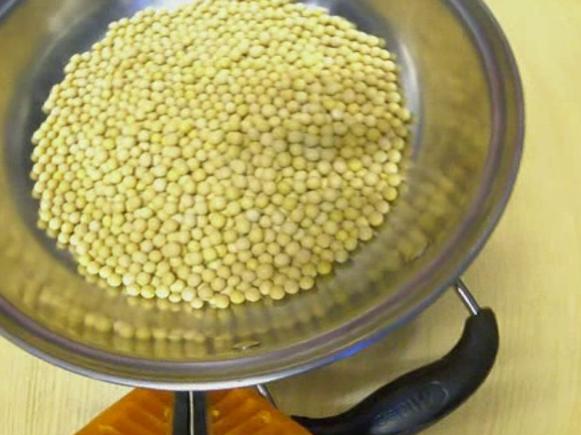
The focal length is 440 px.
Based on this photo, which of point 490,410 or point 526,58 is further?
point 526,58

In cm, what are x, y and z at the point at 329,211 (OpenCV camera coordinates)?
(1.6, -0.3, 18.0)

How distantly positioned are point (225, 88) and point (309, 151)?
0.177ft

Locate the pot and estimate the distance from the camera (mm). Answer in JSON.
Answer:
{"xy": [219, 136], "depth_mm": 192}

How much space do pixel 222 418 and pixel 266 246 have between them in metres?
0.085

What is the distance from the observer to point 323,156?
0.616 ft

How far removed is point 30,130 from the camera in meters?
0.193

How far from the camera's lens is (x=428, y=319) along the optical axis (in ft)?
0.634

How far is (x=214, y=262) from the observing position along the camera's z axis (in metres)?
0.172

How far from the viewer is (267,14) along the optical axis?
8.23 inches

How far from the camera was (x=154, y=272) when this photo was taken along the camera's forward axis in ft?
0.561

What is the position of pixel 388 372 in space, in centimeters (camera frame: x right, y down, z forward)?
(4.7, 7.7, 18.5)

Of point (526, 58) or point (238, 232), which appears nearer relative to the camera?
point (238, 232)

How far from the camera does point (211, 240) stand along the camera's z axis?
0.176 meters

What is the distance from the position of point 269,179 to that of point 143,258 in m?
0.064

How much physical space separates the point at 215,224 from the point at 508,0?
0.289 metres

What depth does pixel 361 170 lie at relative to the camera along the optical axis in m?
0.186
